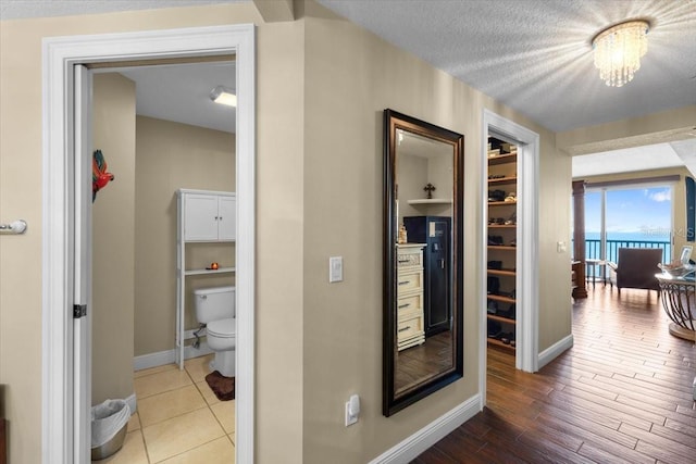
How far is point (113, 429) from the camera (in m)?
1.844
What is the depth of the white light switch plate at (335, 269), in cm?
147.1
